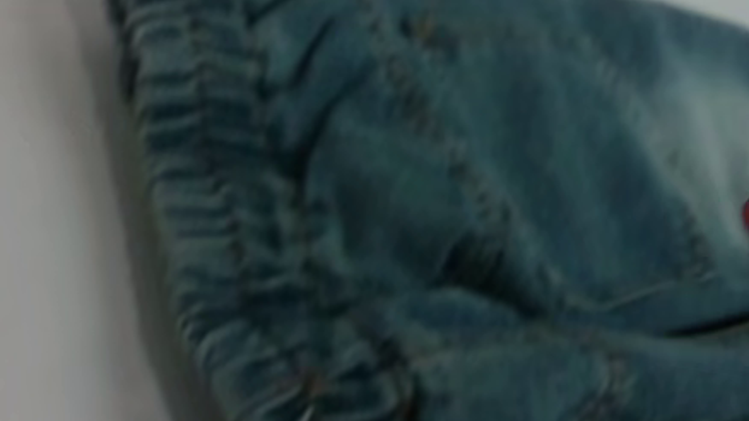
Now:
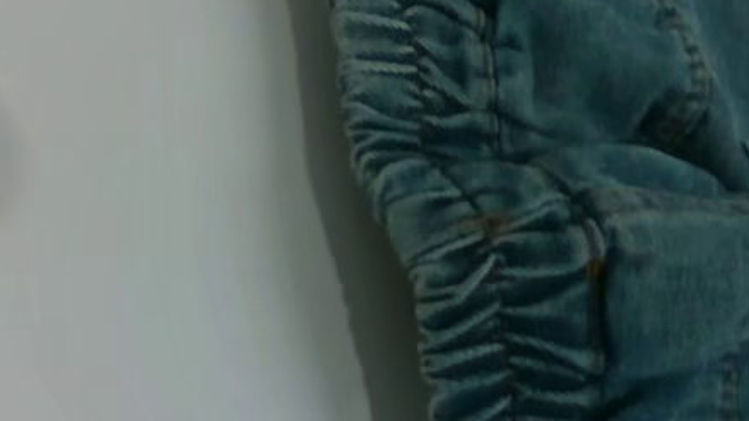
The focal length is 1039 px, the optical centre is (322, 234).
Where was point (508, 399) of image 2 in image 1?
out of view
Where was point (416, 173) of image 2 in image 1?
[237, 337]
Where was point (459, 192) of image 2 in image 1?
[277, 351]
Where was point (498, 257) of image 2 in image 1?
[315, 408]
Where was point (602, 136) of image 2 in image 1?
[410, 281]
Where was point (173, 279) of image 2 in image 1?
out of view
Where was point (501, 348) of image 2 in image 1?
out of view
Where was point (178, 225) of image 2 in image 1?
[17, 411]
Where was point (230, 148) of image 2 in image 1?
[64, 331]
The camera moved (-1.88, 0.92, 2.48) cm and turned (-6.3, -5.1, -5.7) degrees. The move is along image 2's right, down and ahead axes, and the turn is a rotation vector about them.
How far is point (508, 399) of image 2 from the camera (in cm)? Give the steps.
Same point in image 1: out of view, so can't triangulate
Depth by eye ≈ 21.0 cm
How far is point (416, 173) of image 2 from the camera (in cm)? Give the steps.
Same point in image 1: (237, 337)
Lens distortion: small
With the camera's turn undone = (237, 337) rotated by (6.3, 5.1, 5.7) degrees = (326, 218)
Parallax in x = 326 - 416 = -90 px
Pixels from centre = 326 - 322 = 4 px
Depth = (focal length * move right - pixels from centre * move ahead) / parallax = (1039 * (-1.88) - 4 * 2.48) / (-90) = (-1953.32 - 9.92) / (-90) = -1963.24 / (-90) = 21.8 cm
